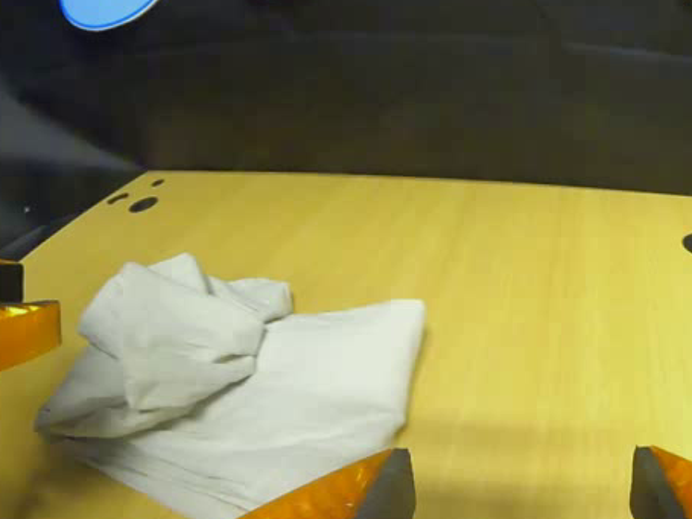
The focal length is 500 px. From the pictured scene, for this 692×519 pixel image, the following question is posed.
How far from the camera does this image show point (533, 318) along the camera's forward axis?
0.431 meters

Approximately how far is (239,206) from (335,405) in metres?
0.481

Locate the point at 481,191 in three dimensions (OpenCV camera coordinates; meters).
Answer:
(0.190, -0.112, 0.668)

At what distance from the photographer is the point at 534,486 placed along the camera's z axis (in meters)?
0.283

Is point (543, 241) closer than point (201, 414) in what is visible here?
No

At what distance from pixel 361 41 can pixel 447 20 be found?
0.401ft

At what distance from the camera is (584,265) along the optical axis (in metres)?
0.483

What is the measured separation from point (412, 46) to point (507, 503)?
569 millimetres

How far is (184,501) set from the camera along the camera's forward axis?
311 mm

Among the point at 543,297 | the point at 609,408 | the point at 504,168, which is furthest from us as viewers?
the point at 504,168

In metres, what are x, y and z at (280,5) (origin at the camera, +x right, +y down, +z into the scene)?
(-0.118, -0.380, 0.583)

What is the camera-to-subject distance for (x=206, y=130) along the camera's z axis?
2.660ft

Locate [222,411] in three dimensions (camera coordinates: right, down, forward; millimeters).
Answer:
(-104, 130, 360)

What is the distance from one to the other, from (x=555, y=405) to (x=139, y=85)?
85.6 centimetres

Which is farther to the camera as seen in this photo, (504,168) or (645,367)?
(504,168)

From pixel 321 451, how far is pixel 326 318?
14.4 centimetres

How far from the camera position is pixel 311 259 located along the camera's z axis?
0.592 metres

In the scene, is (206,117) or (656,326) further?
(206,117)

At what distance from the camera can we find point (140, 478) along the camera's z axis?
0.332 m

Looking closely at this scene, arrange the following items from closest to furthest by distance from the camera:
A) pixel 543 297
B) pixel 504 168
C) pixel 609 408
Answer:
pixel 609 408 < pixel 543 297 < pixel 504 168

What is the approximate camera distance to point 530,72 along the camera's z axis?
526mm

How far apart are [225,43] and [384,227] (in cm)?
40.2

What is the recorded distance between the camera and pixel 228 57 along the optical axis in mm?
678
